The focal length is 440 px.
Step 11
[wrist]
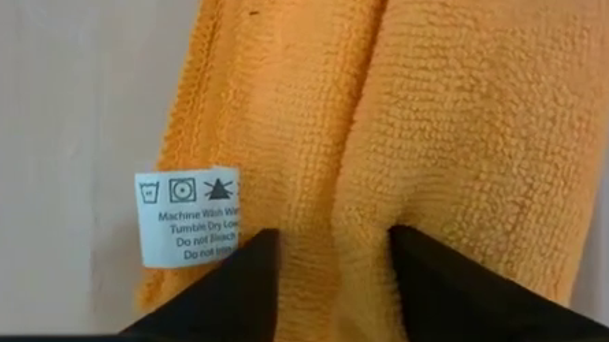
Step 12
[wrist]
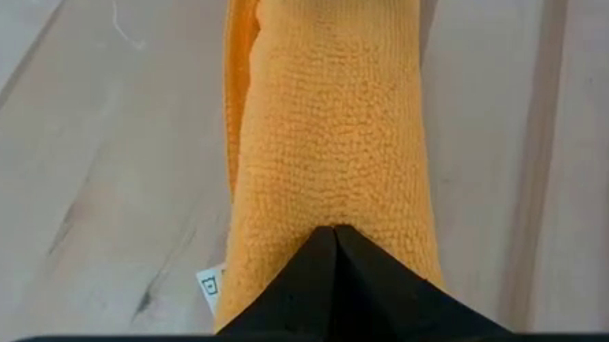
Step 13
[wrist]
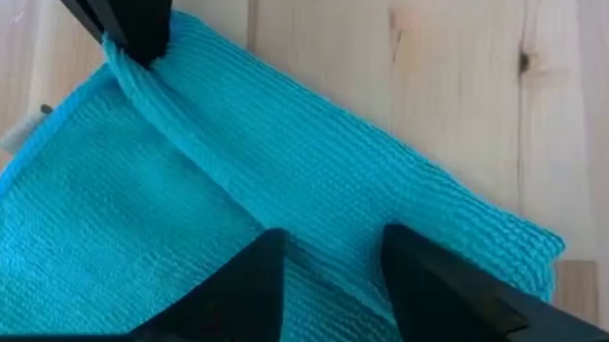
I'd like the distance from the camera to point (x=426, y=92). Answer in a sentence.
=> From the viewpoint of this photo, point (x=426, y=92) is 114 mm away.
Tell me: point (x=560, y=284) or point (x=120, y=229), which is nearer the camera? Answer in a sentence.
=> Of the two, point (x=560, y=284) and point (x=120, y=229), the one nearest the camera is point (x=560, y=284).
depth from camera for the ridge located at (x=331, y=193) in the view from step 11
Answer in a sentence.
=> The estimated depth of the ridge located at (x=331, y=193) in the view from step 11 from the camera is 114 mm.
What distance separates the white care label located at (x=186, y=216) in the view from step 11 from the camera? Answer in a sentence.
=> Along the camera's viewing axis, the white care label located at (x=186, y=216) in the view from step 11 is 111 mm out.
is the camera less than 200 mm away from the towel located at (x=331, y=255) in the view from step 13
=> Yes
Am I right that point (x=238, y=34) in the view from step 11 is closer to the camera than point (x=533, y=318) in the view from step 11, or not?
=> No
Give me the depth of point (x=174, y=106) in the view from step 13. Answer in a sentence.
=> As far as I can tell, point (x=174, y=106) in the view from step 13 is 120 mm from the camera.
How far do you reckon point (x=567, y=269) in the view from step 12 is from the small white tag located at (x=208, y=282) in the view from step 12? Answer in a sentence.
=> The distance from point (x=567, y=269) in the view from step 12 to the small white tag located at (x=208, y=282) in the view from step 12 is 105 mm.
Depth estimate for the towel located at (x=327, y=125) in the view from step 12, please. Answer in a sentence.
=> The towel located at (x=327, y=125) in the view from step 12 appears at a camera distance of 121 mm.
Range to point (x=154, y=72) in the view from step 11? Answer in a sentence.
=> Measured from the camera, point (x=154, y=72) in the view from step 11 is 114 mm away.
